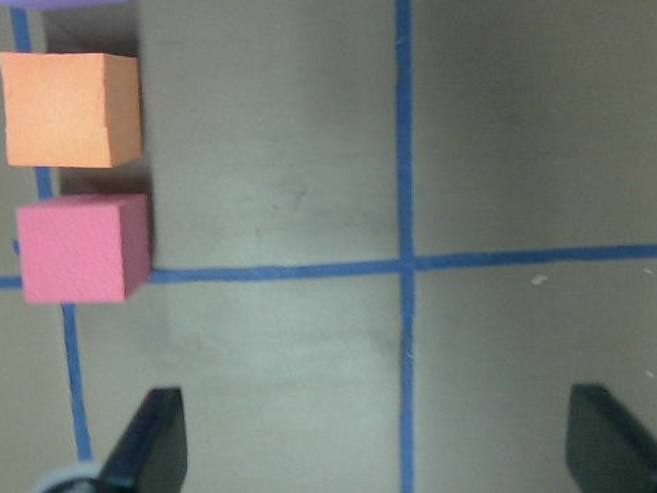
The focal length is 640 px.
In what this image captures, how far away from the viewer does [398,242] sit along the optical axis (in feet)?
1.336

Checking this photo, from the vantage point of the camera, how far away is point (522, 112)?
15.12 inches

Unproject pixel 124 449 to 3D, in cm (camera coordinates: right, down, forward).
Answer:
(-3.7, 3.7, 11.5)

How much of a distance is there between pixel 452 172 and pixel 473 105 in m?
0.042

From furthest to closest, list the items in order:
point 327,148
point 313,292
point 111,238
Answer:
1. point 313,292
2. point 327,148
3. point 111,238

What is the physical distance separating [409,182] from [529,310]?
0.385 ft

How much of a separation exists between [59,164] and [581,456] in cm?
31.5

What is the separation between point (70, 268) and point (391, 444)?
243 millimetres

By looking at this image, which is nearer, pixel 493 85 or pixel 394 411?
pixel 493 85

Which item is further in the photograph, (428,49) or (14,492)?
(14,492)

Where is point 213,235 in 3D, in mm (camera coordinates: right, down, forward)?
(-73, -7, 408)

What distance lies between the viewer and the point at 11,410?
0.447 meters

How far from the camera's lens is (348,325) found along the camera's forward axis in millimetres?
424

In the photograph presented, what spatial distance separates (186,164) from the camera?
0.396 m

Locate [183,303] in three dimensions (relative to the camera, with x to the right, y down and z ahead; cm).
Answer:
(-9.5, 3.8, 42.1)

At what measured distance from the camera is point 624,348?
0.424m

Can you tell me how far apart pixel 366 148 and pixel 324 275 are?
0.086m

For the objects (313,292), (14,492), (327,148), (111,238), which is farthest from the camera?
(14,492)

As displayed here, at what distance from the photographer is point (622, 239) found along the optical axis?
1.326 feet

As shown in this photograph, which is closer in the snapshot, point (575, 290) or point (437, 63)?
point (437, 63)

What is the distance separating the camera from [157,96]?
385 millimetres

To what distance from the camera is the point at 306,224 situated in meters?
0.405

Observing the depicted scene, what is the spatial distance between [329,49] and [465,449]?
0.933 ft
